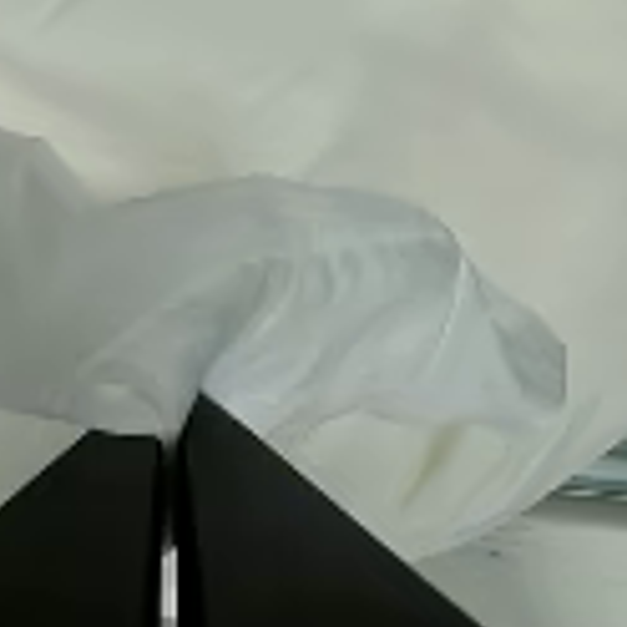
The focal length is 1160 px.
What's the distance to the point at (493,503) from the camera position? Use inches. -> about 14.7in
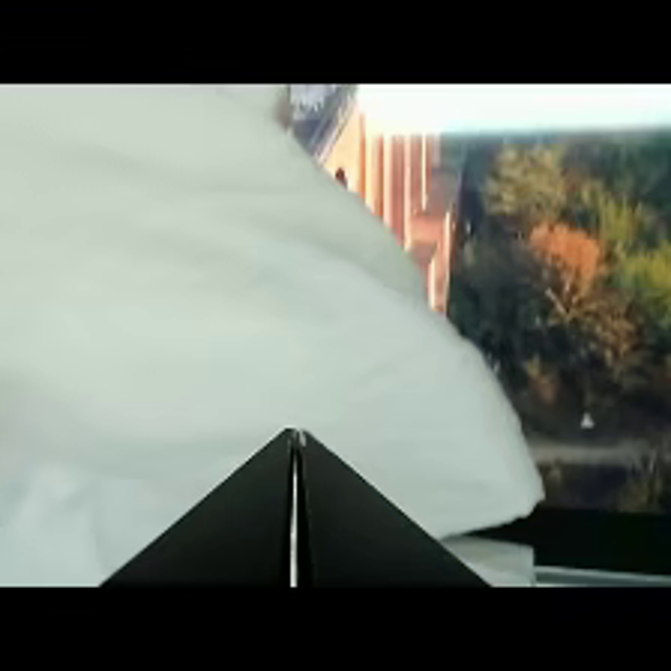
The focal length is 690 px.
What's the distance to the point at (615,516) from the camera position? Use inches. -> about 14.9in
